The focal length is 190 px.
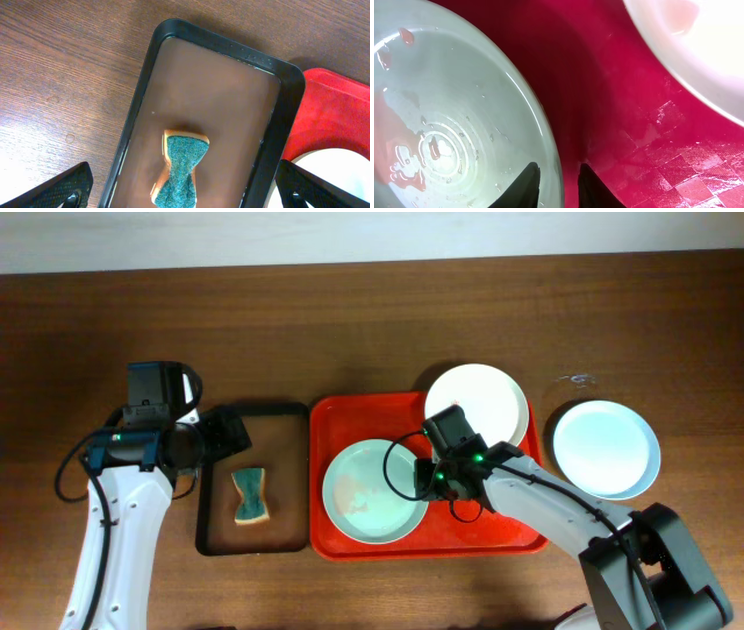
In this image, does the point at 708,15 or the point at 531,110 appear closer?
the point at 708,15

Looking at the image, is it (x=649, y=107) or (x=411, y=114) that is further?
(x=411, y=114)

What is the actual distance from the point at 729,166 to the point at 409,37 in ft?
0.60

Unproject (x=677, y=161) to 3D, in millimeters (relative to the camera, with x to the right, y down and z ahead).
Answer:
(58, 28, 89)

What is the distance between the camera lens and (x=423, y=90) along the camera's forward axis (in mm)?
120

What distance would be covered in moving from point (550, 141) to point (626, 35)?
0.07 metres

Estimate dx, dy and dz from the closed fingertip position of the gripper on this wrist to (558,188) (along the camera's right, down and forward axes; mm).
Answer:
(1, 14, 11)

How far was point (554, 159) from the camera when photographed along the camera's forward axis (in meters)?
0.10

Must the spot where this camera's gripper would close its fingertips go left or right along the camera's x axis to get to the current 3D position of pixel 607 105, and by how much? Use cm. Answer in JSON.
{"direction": "right", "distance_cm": 2.5}

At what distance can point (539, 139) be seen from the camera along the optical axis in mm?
103

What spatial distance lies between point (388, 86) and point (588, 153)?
0.469 feet

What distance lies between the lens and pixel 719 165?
8.4 cm

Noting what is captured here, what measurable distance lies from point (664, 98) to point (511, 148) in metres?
0.08

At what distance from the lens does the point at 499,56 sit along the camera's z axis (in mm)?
101

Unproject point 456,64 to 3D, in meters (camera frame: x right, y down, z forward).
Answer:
(-0.058, -0.023, 0.108)

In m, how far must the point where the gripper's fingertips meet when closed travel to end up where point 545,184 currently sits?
0.02

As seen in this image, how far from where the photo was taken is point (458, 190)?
129 millimetres

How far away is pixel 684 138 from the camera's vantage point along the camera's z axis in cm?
8.6

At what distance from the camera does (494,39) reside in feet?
0.34

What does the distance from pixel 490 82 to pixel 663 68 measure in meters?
0.09

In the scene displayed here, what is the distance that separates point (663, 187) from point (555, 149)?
0.188 feet

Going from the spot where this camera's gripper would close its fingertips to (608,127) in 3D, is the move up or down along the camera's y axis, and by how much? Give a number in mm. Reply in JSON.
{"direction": "up", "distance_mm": 22}

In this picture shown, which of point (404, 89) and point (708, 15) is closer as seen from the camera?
point (708, 15)

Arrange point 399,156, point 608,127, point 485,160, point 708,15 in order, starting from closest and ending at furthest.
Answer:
point 708,15 → point 608,127 → point 485,160 → point 399,156

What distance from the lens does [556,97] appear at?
0.330ft

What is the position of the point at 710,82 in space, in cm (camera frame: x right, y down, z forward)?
(6.2, -0.8, 7.5)

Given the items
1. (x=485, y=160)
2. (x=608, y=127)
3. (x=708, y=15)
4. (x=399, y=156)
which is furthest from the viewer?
(x=399, y=156)
